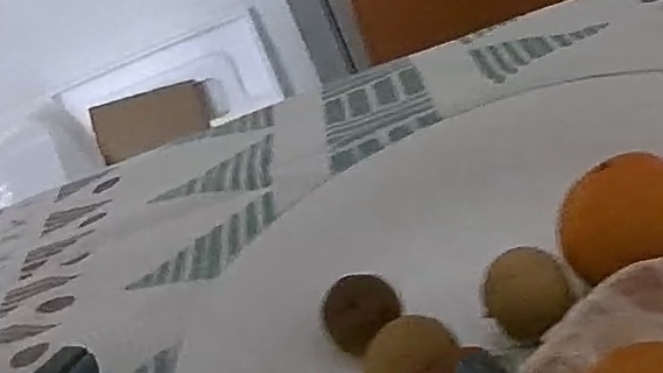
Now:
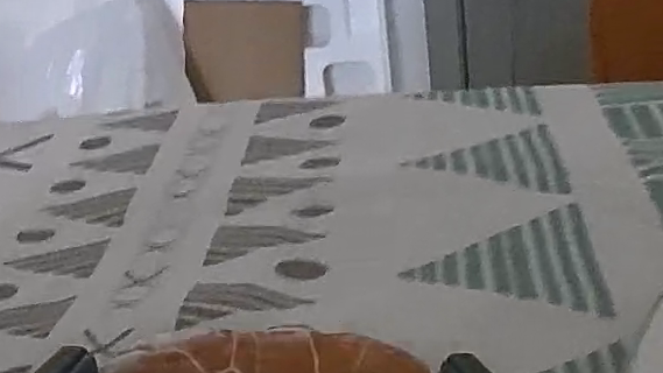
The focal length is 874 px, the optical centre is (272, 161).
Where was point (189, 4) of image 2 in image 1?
[94, 111]
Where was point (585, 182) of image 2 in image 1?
[283, 172]
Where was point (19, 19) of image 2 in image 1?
out of view
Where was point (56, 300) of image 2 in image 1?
out of view
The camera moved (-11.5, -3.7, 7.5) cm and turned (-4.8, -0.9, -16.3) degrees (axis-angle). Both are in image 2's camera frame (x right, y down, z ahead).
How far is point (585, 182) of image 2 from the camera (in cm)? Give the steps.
Match in image 1: (283, 172)
Lens distortion: too large to triangulate
Estimated depth ~ 35.2 cm
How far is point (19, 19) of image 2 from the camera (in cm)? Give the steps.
Match in image 1: out of view, so can't triangulate
Estimated depth ~ 186.0 cm
